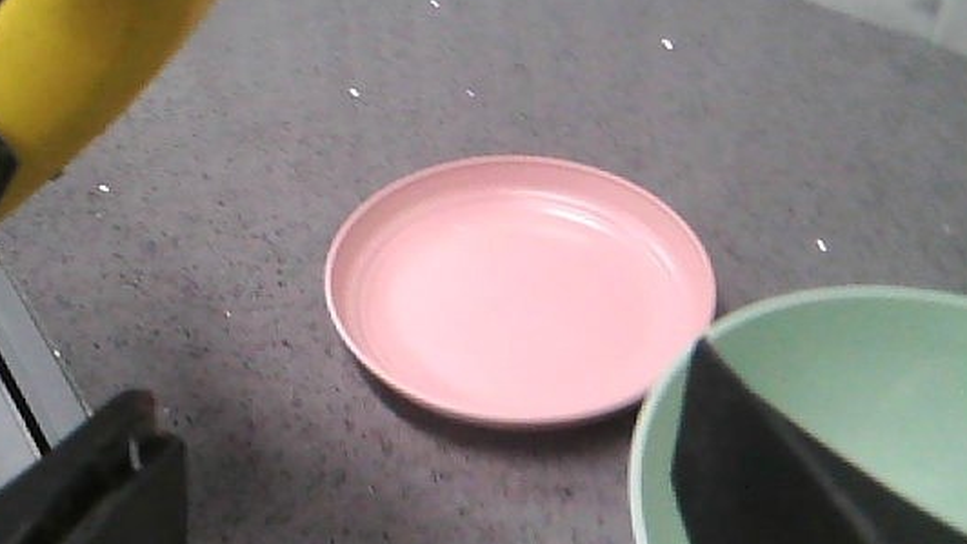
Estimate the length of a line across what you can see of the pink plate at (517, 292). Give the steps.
Actual size ~ 18.9 cm
Edges: (326, 292), (715, 292)
Size in pixels = 715 - 326 = 389 px
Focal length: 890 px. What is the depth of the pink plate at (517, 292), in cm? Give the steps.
Depth = focal length * actual size / size in pixels = 890 * 18.9 / 389 = 43.2 cm
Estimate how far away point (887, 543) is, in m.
0.074
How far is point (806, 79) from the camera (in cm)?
62.8
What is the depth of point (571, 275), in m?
0.478
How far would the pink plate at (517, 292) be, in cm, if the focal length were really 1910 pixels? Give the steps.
Depth = focal length * actual size / size in pixels = 1910 * 18.9 / 389 = 92.8 cm
